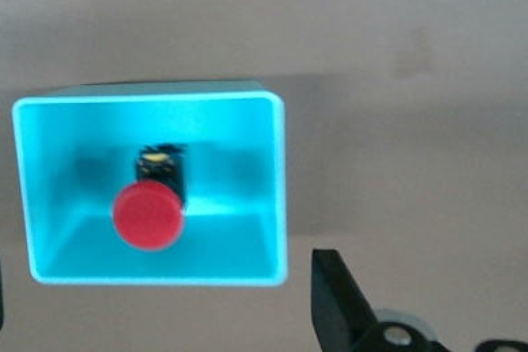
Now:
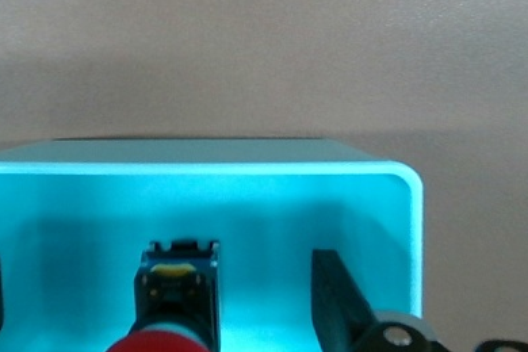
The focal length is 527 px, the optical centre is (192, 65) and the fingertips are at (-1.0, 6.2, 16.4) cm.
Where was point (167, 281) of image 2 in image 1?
[153, 162]
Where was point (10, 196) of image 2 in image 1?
[58, 122]
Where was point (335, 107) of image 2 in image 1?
[255, 60]
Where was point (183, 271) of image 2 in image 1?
[162, 157]
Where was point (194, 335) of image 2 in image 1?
[166, 186]
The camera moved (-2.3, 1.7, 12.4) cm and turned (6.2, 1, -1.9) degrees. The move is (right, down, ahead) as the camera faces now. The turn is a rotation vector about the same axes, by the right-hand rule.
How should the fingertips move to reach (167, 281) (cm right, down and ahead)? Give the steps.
Same point in image 1: (153, 162)
Lens distortion: small
Corrected for the turn = (153, 162) rotated by (-6.2, -1, 1.9) degrees = (138, 221)
Disparity in y = 221 - 281 = -60 px
Pixels from centre = 221 - 65 = 156 px
Depth = (focal length · move down - pixels from centre · move ahead) / disparity = (527 · 1.7 - 156 · 12.4) / (-60) = (895.9 - 1934.4) / (-60) = -1038.5 / (-60) = 17.3 cm
Right of the camera = (x - centre x) · depth / focal length = (167 - 192) · 17.3 / 527 = -0.8 cm
Down from the camera = (y - centre y) · depth / focal length = (281 - 65) · 17.3 / 527 = 7.1 cm
Offset = (right, down, depth) - fingertips = (-0.8, 7.1, 17.3) - (-1.0, 6.2, 16.4) = (0.2, 0.9, 0.9) cm
Is that point where the fingertips would close? maybe
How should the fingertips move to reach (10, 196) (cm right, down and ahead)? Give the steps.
Same point in image 1: (58, 122)
Lens distortion: small
Corrected for the turn = (58, 122) rotated by (-6.2, -1, 1.9) degrees = (43, 176)
Disparity in x = 43 - 10 = 33 px
Pixels from centre = 43 - 192 = -149 px
Depth = (focal length · move right - pixels from centre · move ahead) / disparity = (527 · (-2.3) - (-149) · 12.4) / 33 = (-1212.1 - (-1847.6)) / 33 = 635.5 / 33 = 19.3 cm
Right of the camera = (x - centre x) · depth / focal length = (10 - 192) · 19.3 / 527 = -6.7 cm
Down from the camera = (y - centre y) · depth / focal length = (196 - 65) · 19.3 / 527 = 4.8 cm
Offset = (right, down, depth) - fingertips = (-6.7, 4.8, 19.3) - (-1.0, 6.2, 16.4) = (-5.7, -1.4, 2.9) cm
Is that point where the fingertips would close? no
